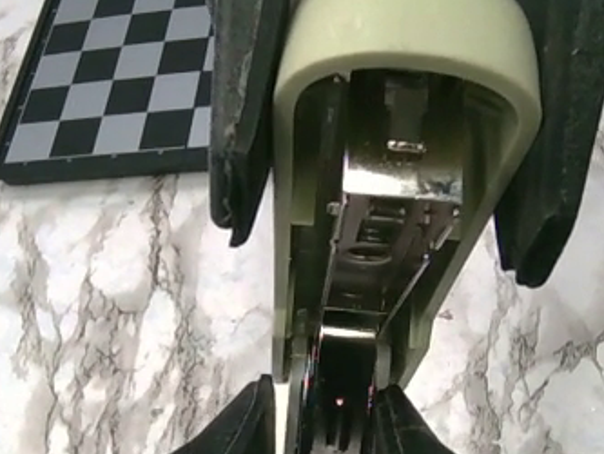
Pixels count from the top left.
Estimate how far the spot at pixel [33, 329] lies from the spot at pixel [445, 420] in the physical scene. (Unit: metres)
0.280 metres.

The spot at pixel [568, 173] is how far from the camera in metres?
0.077 metres.

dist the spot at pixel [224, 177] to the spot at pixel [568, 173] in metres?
0.038 metres.

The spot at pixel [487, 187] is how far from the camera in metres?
0.086 metres.

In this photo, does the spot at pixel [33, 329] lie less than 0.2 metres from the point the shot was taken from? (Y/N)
N.

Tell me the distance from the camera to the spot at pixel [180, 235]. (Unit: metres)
0.498 metres.

